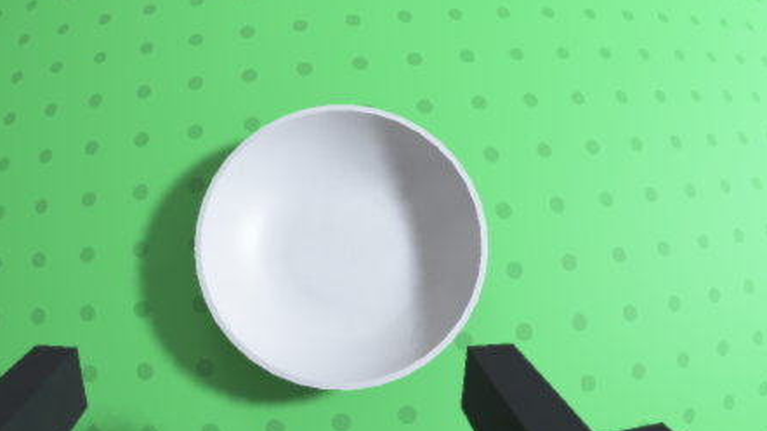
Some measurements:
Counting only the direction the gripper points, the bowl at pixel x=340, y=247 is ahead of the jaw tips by 13.0 cm.
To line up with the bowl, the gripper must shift right.
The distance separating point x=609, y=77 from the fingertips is 28.5 cm.
